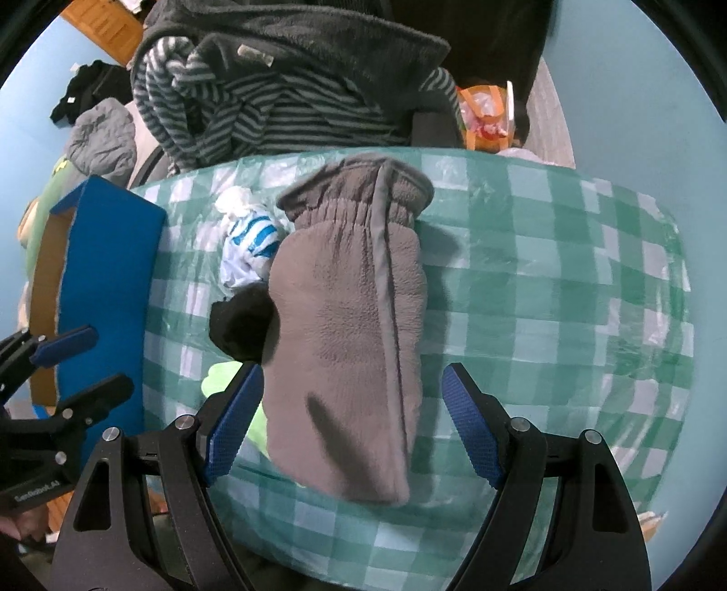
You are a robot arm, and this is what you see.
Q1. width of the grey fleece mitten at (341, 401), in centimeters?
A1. around 8.1 centimeters

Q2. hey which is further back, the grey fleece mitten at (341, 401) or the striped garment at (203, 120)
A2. the striped garment

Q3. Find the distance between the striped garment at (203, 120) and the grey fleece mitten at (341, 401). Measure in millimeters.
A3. around 516 millimeters

